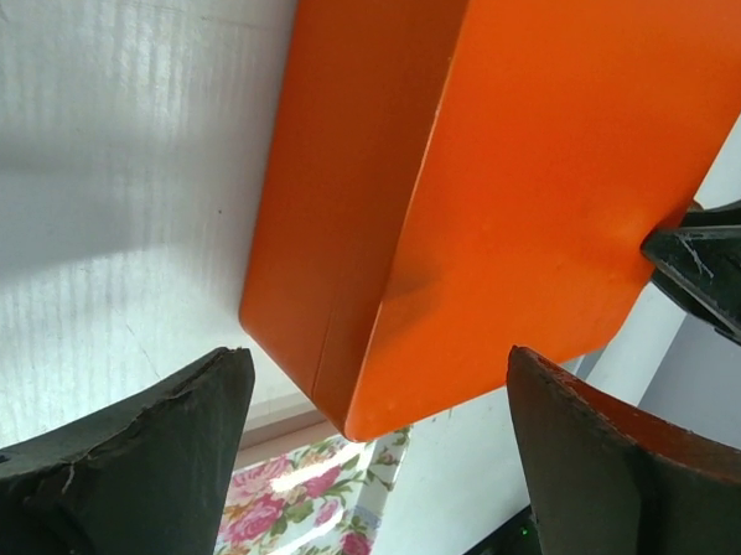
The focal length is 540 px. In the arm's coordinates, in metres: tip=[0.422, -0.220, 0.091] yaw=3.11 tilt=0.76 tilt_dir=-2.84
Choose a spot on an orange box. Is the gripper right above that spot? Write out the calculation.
Orange box: at (509, 113)
Spot straight below the gripper: (340, 325)
Error right in the picture ≈ 0.050 m
Error up in the picture ≈ 0.055 m
Picture right, in the arm's axes = (cos(yaw), sin(yaw)) = (cos(3.11), sin(3.11)) = (-1.000, 0.032)
Picture up, in the arm's axes = (-sin(yaw), cos(yaw)) = (-0.032, -1.000)
Move = error right * picture right + error up * picture up = 0.050 * (-1.000, 0.032) + 0.055 * (-0.032, -1.000) = (-0.052, -0.053) m
New position = tip + move = (0.422, -0.220) + (-0.052, -0.053) = (0.370, -0.273) m
Length of the move = sqrt((-0.052)^2 + (-0.053)^2) = 0.074 m
Lined up (within 0.02 m)? 0.074 >= 0.02, so no
